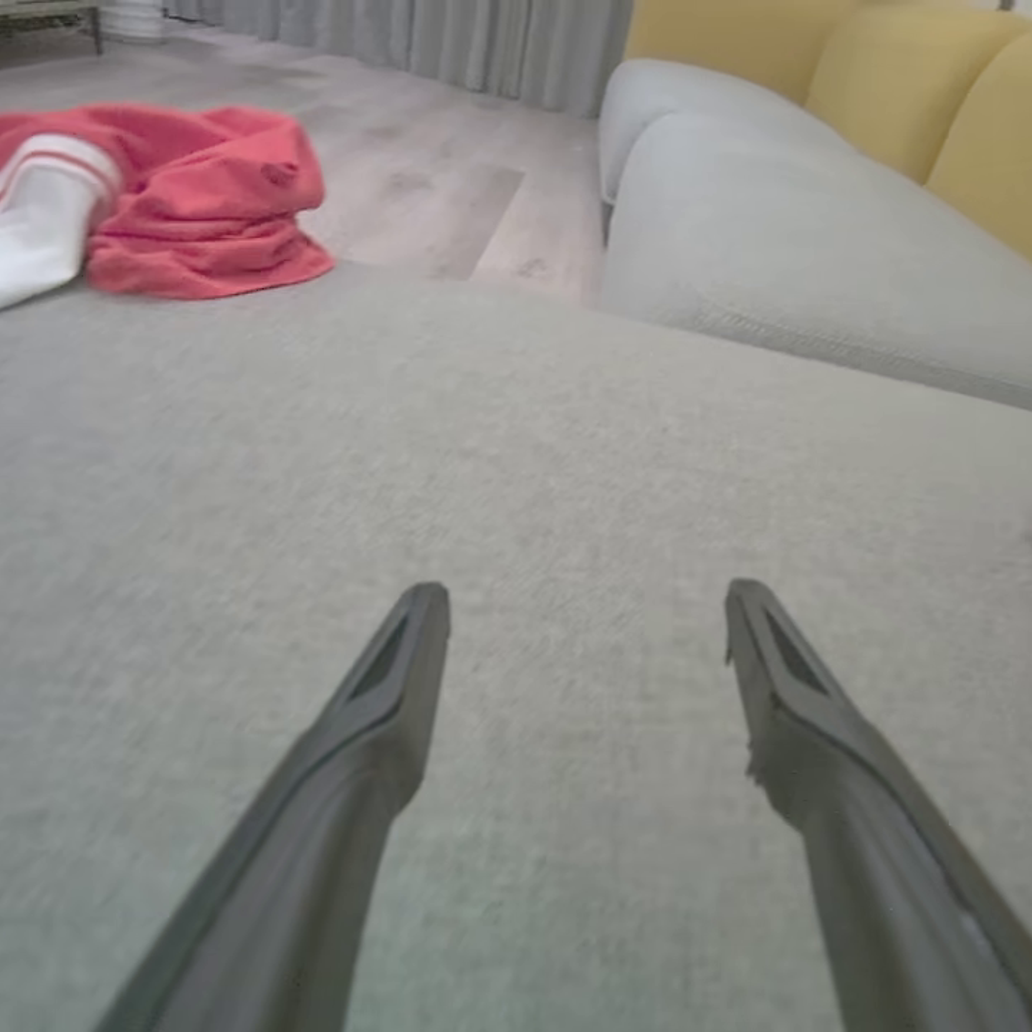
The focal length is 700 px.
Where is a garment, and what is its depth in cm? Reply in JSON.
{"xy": [158, 191], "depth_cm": 29.8}
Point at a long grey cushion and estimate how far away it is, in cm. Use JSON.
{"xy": [56, 525], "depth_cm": 18.4}
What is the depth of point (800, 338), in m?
0.574
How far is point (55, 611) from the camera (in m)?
0.165
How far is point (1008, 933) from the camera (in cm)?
5.7
